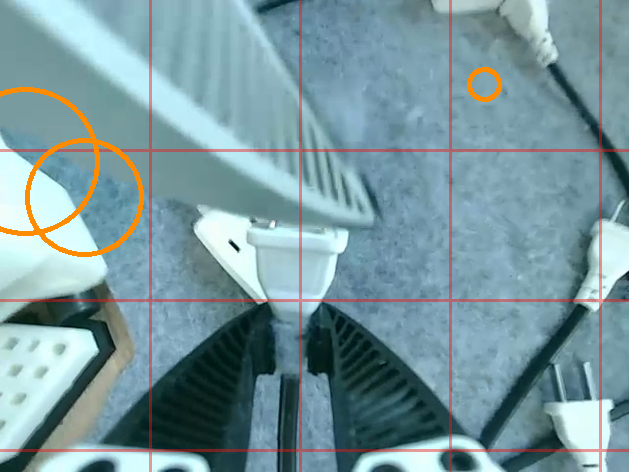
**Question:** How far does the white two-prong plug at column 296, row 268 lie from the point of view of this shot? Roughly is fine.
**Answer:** Maybe 11 cm.

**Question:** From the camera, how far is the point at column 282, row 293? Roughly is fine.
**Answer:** That's 11 cm.

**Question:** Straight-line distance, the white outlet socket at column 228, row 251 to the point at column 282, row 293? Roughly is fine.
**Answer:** I get 7 cm.

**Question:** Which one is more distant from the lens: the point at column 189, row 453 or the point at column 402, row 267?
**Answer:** Probably the point at column 402, row 267.

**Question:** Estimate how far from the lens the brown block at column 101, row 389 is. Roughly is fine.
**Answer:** The camera is 18 cm from the brown block at column 101, row 389.

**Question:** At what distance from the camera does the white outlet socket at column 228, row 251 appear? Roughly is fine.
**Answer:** Maybe 18 cm.

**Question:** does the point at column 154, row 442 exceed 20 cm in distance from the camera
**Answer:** No.

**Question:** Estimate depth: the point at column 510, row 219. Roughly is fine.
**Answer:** Its depth is about 20 cm.

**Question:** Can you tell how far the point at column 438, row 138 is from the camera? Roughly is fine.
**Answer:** Its depth is about 21 cm.

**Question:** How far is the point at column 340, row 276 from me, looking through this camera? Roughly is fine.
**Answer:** It's roughly 19 cm from the lens.

